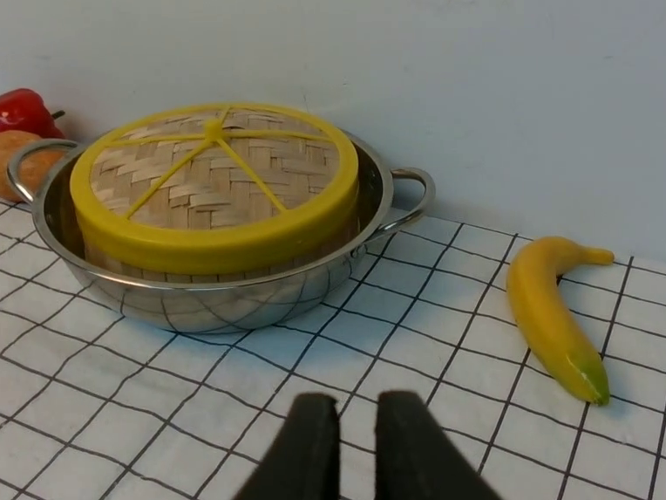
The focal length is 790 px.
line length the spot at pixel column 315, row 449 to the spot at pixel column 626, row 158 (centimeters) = 48.5
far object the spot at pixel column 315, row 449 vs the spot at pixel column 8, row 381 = spot at pixel column 8, row 381
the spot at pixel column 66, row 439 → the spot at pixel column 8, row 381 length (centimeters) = 6.5
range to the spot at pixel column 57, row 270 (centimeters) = 55.6
